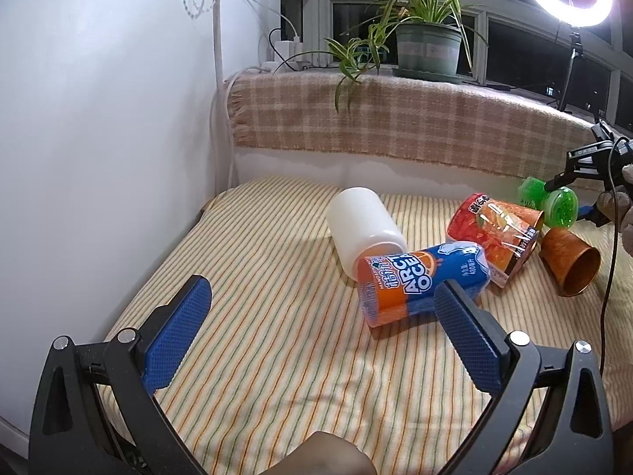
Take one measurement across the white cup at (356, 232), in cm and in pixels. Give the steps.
True size ~ 6.9 cm
Edge pixels: (334, 247), (388, 213)
Size in pixels = sqrt((388 - 334)**2 + (247 - 213)**2) = 64 px
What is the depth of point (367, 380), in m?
0.182
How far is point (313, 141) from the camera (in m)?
0.460
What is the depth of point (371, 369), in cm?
19.1
